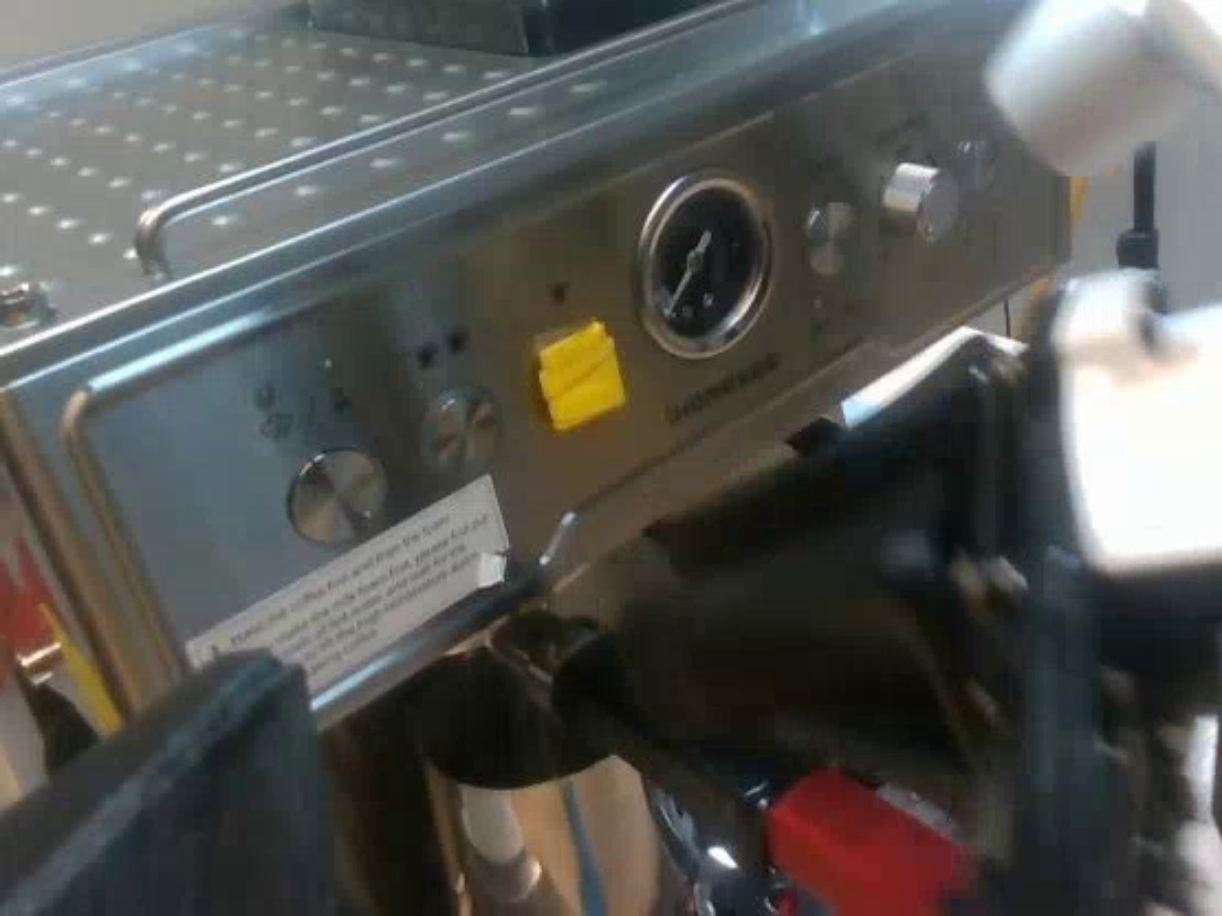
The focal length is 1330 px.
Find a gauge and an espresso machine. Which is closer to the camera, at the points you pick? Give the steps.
Gauge: at (707, 245), depth ≈ 31.8 cm
Espresso machine: at (423, 276), depth ≈ 26.5 cm
Comparison: 26.5 < 31.8
Closer to the camera: espresso machine
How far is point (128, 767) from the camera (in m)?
0.094
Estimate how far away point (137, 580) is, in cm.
23.5
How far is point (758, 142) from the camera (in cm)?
32.2
